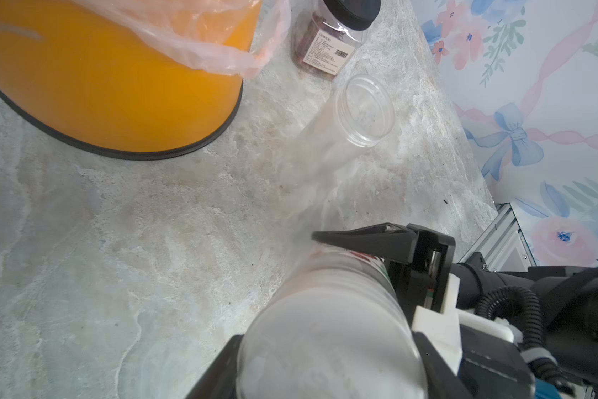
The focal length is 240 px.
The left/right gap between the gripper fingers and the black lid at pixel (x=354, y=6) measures 33 millimeters right.
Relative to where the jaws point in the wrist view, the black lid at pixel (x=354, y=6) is 163 millimeters up.
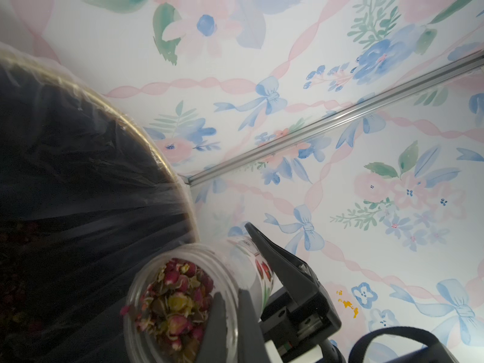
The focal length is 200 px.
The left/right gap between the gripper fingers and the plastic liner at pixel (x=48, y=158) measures 156 millimeters left.
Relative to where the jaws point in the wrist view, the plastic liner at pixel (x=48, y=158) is 29 millimeters up.
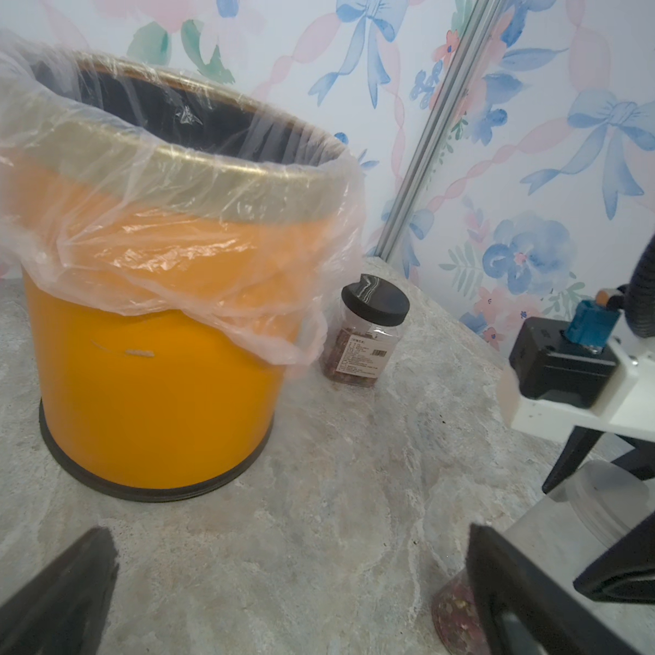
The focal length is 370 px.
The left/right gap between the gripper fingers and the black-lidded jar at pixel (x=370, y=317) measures 92 millimeters right.
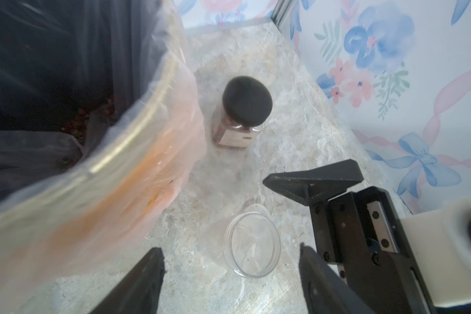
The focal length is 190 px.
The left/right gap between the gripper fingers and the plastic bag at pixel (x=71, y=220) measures 74 millimeters left.
